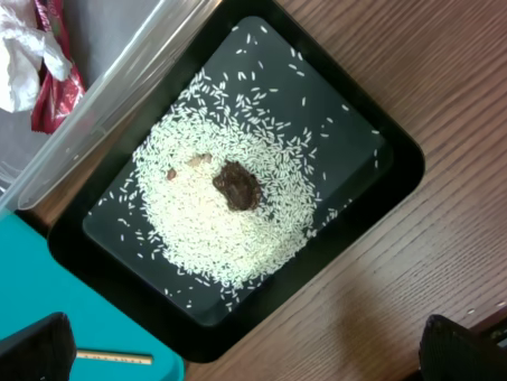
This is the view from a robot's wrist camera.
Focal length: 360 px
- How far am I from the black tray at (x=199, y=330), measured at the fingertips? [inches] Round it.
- I estimate 11 inches.
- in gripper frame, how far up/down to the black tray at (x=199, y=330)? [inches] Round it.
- Go 8 inches down.
